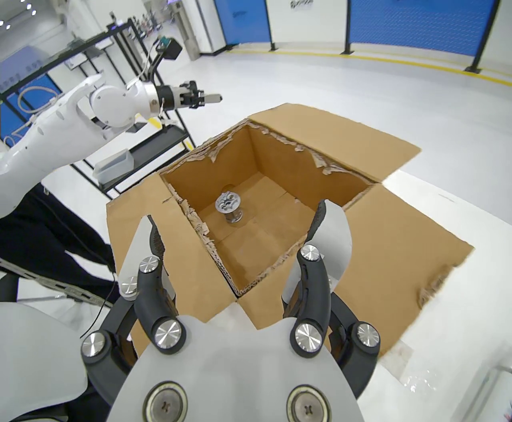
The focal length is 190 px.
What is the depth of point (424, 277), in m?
0.177
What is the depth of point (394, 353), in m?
0.253
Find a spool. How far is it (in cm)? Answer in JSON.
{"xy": [228, 206], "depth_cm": 41.6}
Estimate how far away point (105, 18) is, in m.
3.223
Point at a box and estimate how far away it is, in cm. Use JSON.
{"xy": [339, 135], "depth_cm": 32.1}
